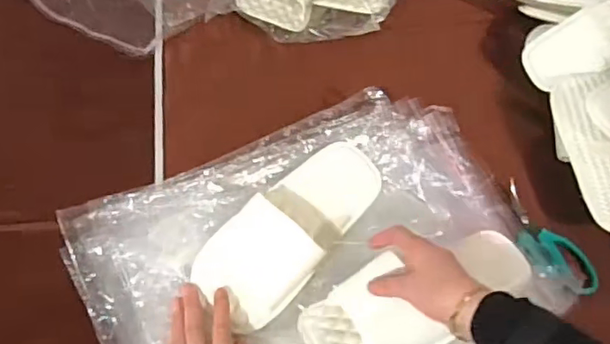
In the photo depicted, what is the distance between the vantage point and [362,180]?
63.7 cm

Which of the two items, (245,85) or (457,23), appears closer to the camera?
(245,85)

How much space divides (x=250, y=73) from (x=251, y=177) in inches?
8.30

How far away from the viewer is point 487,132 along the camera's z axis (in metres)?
0.749

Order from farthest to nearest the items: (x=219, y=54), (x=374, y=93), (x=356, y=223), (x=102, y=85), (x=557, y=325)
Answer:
(x=102, y=85) > (x=219, y=54) > (x=374, y=93) > (x=356, y=223) > (x=557, y=325)

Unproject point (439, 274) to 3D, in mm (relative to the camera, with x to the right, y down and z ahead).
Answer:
(112, 85, 469)

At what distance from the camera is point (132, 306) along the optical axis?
55.3cm

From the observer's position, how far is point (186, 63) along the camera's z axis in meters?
0.786

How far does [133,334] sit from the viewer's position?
541 millimetres

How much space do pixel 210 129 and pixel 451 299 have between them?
1.292 ft

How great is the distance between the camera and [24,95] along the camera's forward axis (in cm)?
82.0

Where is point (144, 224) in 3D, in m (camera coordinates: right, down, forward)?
(-0.163, 0.054, 0.586)

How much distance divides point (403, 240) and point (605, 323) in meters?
0.246

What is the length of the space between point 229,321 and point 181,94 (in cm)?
33.3

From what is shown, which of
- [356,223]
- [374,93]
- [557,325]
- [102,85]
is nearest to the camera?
[557,325]

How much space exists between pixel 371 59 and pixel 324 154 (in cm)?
23.2

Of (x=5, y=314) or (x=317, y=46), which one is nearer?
(x=5, y=314)

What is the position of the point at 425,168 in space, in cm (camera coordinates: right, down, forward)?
(13.7, -0.4, 64.5)

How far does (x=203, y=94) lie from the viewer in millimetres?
755

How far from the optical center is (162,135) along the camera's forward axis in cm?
71.8

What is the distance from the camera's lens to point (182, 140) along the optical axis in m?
0.709

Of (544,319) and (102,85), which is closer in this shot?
(544,319)

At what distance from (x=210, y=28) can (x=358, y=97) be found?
0.257 meters
